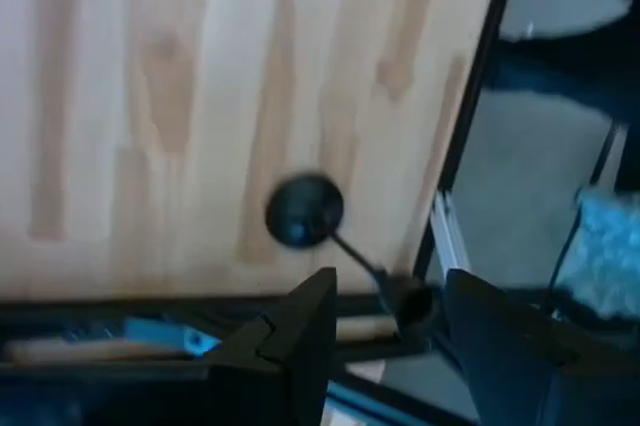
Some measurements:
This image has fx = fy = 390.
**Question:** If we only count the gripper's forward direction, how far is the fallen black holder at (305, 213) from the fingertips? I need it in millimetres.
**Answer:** around 199 mm

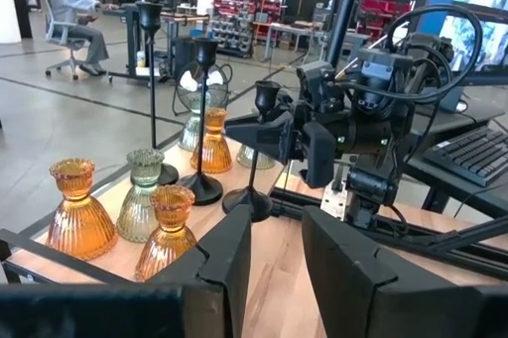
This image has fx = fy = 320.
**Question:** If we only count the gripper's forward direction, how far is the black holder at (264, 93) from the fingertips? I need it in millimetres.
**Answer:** around 352 mm

